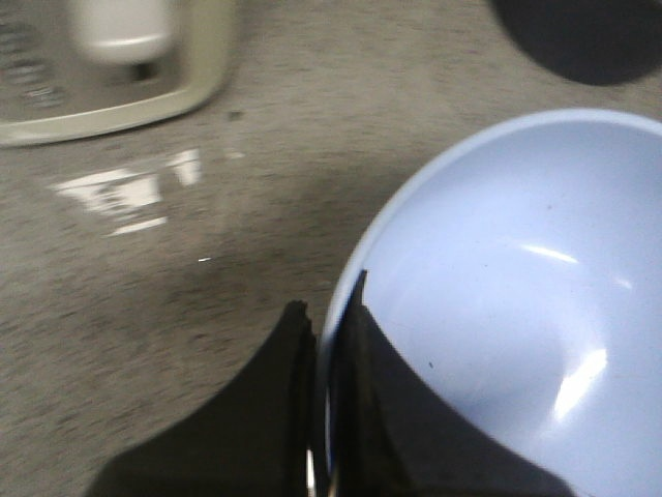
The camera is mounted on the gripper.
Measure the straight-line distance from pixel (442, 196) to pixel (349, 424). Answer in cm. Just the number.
8.1
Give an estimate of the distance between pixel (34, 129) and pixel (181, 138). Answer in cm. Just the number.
7.3
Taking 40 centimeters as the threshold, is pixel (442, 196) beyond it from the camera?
no
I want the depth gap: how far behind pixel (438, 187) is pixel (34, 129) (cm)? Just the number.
8.4
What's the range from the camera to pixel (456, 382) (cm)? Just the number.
16.7
